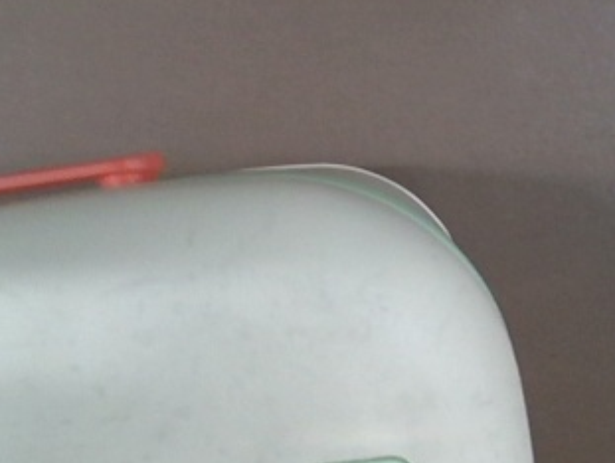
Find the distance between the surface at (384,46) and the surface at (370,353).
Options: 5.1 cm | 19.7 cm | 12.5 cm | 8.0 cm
19.7 cm
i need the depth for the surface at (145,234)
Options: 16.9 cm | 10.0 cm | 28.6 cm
16.9 cm
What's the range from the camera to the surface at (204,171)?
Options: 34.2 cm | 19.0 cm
34.2 cm
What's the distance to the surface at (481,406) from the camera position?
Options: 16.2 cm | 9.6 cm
16.2 cm
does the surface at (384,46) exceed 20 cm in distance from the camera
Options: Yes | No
Yes
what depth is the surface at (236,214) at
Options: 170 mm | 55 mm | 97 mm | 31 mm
170 mm
